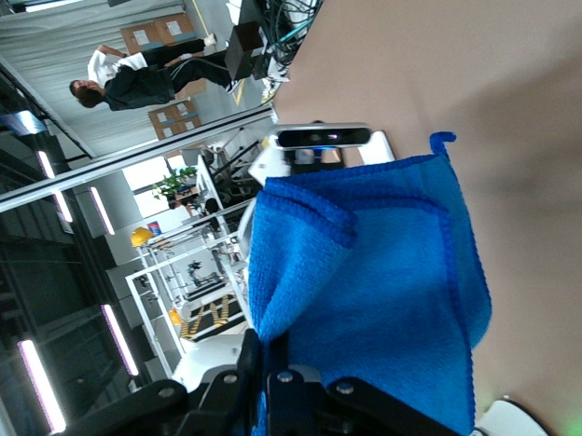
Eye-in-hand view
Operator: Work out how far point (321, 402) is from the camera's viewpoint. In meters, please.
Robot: Close to 0.110 m.
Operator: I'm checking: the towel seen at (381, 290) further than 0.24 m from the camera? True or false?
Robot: false
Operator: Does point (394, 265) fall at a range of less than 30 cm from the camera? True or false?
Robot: true
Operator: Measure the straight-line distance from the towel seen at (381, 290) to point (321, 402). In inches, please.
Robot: Estimated: 2.6 in.
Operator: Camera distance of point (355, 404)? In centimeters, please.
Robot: 10.1 cm or so.
